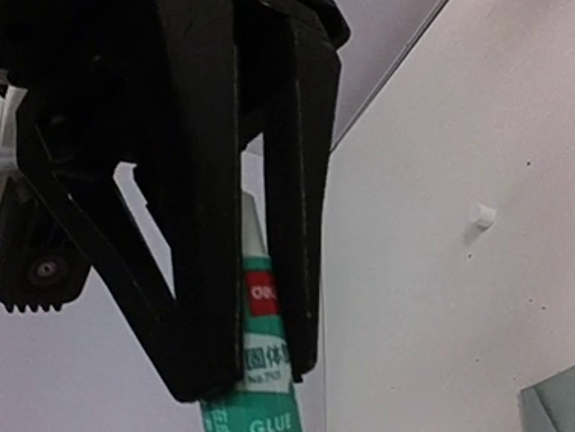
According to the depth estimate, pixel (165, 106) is 88 mm from the camera.
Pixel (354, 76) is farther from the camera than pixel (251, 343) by 725 mm.
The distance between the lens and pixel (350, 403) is 639 mm.
